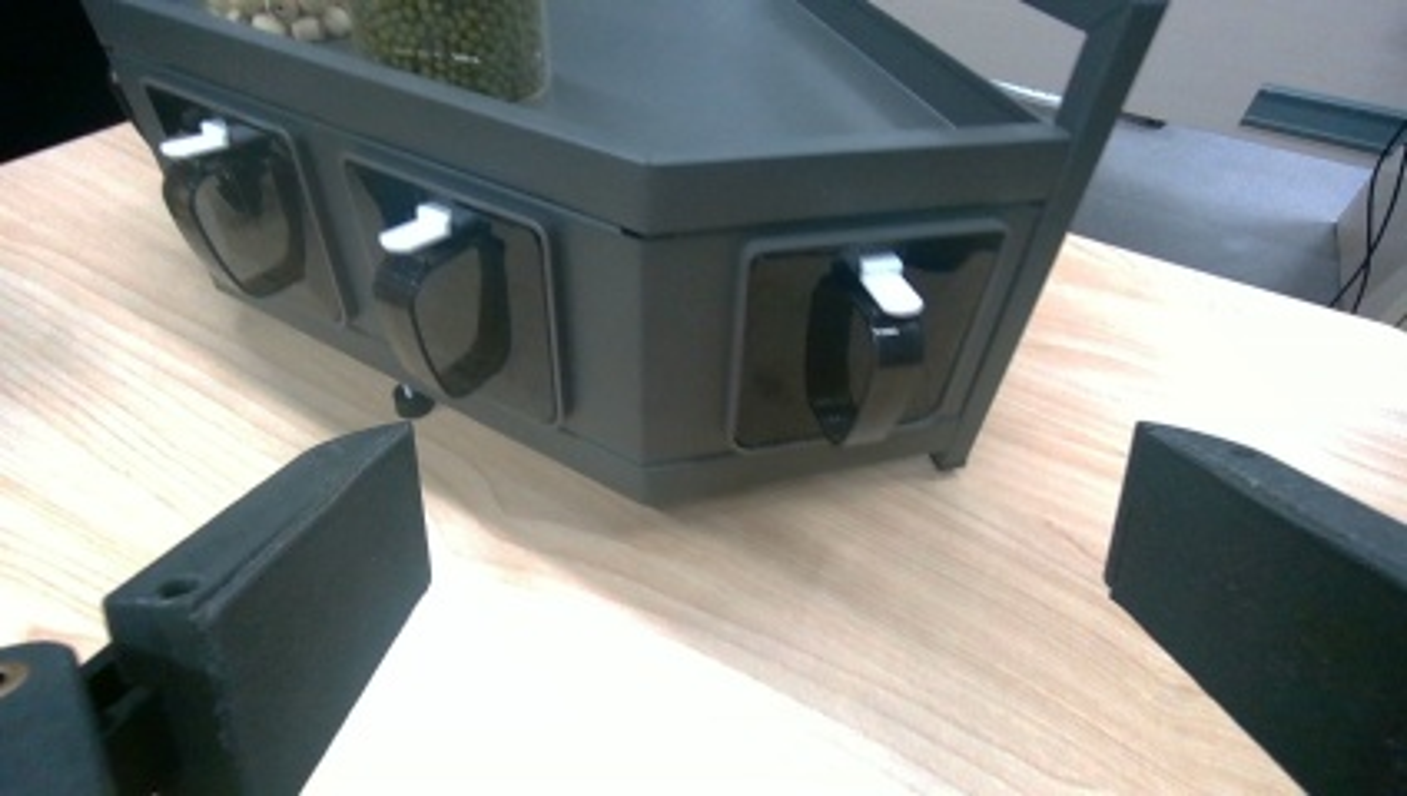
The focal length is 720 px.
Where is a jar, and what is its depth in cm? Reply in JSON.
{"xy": [472, 41], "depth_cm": 21.7}
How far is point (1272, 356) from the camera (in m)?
0.35
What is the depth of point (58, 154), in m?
0.46
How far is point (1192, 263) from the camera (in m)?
1.57
